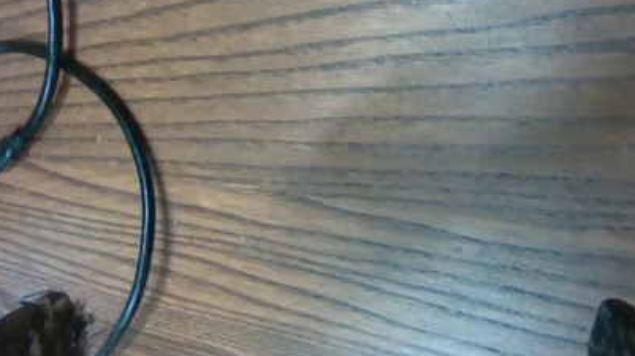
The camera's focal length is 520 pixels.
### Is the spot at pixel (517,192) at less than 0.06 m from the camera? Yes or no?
no

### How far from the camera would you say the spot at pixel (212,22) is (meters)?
0.171 m

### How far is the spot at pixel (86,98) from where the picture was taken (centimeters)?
20.6 cm

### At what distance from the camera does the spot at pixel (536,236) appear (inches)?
5.7 in

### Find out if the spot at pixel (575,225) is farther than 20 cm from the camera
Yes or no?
no

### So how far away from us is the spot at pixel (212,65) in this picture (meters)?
0.176 m

